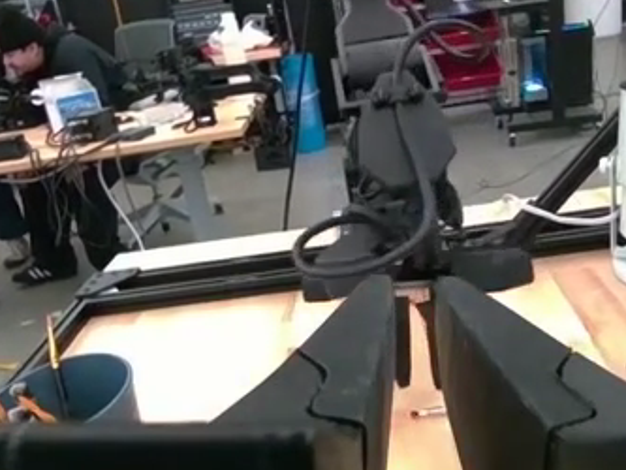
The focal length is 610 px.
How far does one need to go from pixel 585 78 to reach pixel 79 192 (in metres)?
3.021

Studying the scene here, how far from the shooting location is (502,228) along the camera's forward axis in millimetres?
697

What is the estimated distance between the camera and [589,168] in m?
0.624

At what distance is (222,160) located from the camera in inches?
170.00

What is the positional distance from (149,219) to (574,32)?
2708 mm

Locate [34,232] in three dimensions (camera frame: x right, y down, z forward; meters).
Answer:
(-1.283, -0.018, 2.921)

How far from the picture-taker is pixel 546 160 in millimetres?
3407

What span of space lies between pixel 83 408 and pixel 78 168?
2.007 meters

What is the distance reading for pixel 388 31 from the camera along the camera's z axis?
1.551ft

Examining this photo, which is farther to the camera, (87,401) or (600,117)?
(600,117)

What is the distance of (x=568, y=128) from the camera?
3.853m

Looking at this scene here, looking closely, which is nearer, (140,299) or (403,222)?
(403,222)

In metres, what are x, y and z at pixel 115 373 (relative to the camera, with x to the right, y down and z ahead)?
(-0.124, 0.087, 0.400)

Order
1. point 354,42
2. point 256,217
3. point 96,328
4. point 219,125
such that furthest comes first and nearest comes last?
point 256,217 > point 219,125 > point 96,328 > point 354,42

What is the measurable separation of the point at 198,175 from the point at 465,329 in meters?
2.566

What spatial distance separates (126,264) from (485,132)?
3.681m

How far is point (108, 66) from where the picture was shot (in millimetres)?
2399

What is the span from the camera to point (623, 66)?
421.4 centimetres

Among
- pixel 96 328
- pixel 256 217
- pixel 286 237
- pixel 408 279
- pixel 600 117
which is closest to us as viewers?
pixel 408 279

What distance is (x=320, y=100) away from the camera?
3925 millimetres

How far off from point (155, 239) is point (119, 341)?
2404mm

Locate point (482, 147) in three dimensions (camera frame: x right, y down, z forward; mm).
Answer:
(1093, -566, 3835)

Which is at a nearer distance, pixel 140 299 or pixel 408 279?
pixel 408 279
